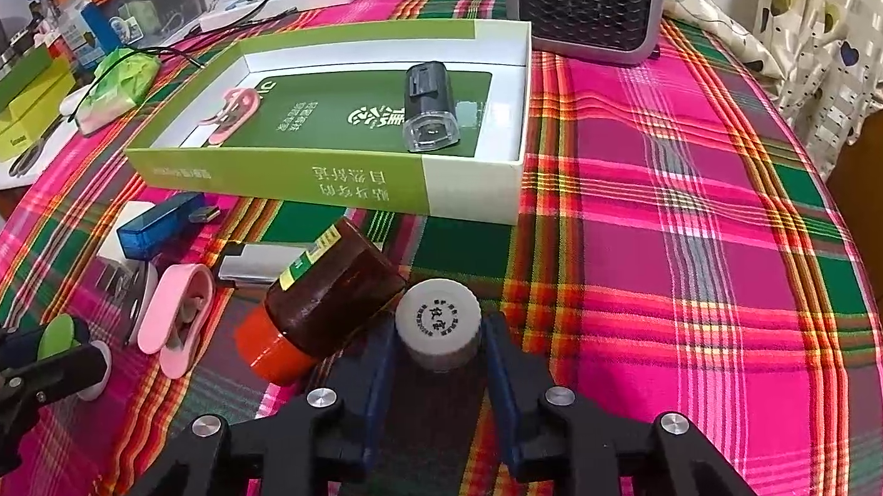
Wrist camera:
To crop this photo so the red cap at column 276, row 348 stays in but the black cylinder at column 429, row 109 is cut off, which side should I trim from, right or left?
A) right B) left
A) right
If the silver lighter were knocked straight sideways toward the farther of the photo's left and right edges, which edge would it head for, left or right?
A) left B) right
B) right
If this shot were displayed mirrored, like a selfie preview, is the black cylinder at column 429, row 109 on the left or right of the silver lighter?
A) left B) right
A) left
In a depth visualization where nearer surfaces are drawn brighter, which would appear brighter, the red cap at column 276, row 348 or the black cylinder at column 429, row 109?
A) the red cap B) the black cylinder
A) the red cap
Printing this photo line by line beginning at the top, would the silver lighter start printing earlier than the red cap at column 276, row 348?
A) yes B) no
A) yes
